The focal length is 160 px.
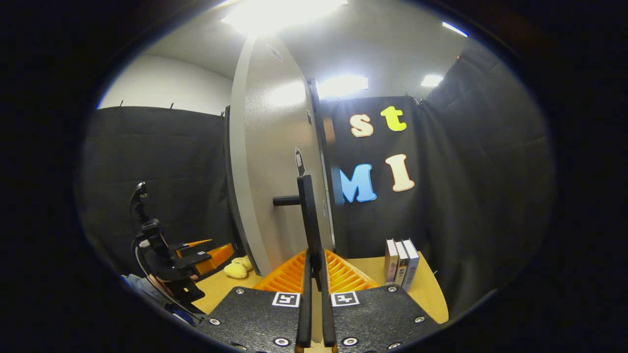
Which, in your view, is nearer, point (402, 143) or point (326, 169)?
point (326, 169)

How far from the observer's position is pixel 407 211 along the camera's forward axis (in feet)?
2.913

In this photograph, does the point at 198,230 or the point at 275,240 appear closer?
the point at 275,240

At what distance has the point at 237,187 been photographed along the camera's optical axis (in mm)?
114

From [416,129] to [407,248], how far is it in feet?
3.269

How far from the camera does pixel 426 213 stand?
816mm

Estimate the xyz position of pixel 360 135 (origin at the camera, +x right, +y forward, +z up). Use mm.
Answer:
(336, 1073, 375)

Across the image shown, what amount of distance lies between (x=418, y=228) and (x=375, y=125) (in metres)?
0.897

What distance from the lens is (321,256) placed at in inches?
4.65

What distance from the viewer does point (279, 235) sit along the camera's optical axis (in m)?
0.139

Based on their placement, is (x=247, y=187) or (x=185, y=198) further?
(x=185, y=198)

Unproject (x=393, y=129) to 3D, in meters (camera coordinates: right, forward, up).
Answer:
(0.588, 1.021, 0.431)

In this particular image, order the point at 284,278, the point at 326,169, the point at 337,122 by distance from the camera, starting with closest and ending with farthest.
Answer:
the point at 284,278, the point at 326,169, the point at 337,122

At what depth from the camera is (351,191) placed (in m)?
1.031

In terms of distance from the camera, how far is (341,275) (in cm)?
9.0

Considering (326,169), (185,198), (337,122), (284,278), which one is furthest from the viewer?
(337,122)

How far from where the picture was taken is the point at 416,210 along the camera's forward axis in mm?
865

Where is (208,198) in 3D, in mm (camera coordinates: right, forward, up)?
(-774, 944, -149)

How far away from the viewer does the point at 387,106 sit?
1063 mm

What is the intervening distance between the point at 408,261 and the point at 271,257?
19.28 inches

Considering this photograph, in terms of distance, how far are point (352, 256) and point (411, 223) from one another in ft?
1.586

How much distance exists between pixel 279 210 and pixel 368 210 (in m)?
0.938

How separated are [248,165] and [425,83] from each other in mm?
3431
